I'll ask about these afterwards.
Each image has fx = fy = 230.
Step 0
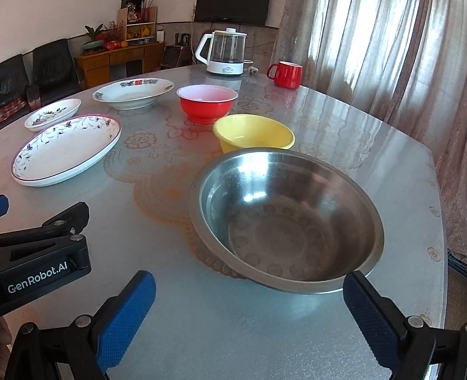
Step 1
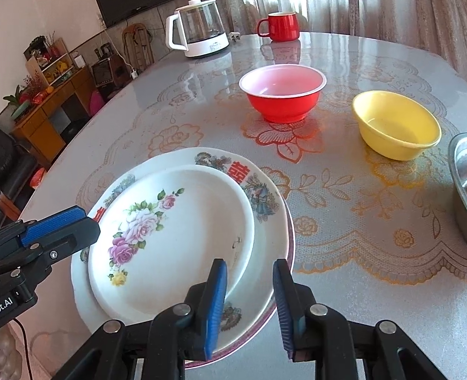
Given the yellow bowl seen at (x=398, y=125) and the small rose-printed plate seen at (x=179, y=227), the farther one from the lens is the yellow bowl.
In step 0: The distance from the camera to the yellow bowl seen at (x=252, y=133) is thirty-seven centimetres.
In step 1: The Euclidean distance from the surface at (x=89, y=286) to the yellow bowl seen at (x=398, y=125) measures thirty-nine centimetres.
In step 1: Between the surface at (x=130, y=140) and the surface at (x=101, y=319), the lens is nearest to the surface at (x=101, y=319).
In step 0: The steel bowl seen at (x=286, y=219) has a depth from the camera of twenty-five centimetres.
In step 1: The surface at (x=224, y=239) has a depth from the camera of eighteen centimetres.
